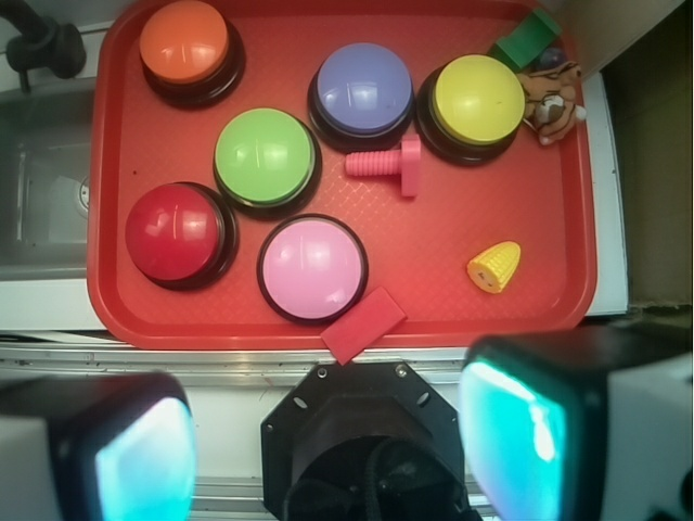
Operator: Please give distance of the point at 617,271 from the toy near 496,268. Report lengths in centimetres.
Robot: ~13.8 centimetres
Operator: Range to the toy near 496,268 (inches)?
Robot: Roughly 10.5 inches.
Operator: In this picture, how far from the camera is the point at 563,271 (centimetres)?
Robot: I'd estimate 29.8 centimetres.
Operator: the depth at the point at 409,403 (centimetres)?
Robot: About 27.0 centimetres from the camera.
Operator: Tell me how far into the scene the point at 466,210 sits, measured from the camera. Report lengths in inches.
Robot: Estimated at 11.7 inches.
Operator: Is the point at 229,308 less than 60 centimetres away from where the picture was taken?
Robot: yep
